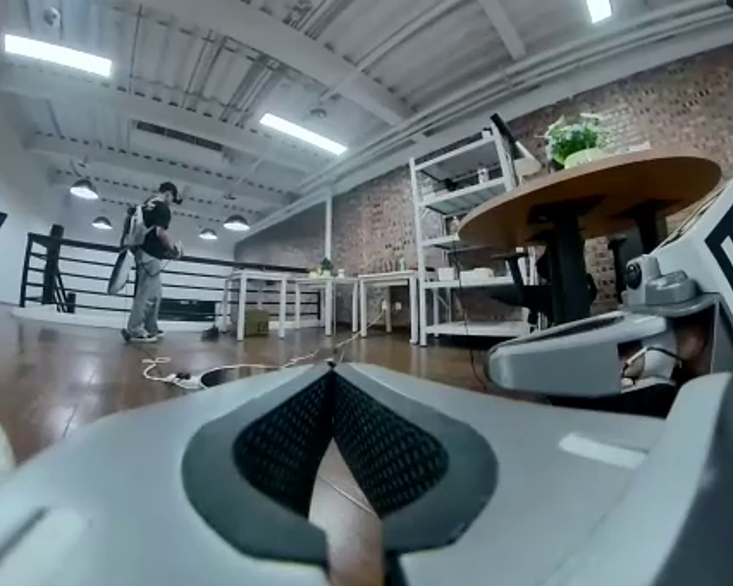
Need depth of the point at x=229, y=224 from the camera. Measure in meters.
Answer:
4.665
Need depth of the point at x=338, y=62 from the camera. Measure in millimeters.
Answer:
2007
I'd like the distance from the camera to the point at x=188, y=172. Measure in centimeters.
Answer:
401.0
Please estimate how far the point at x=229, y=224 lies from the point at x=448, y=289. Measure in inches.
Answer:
168.2
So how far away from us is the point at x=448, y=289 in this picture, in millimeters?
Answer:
3055
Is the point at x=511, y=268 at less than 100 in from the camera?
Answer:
Yep
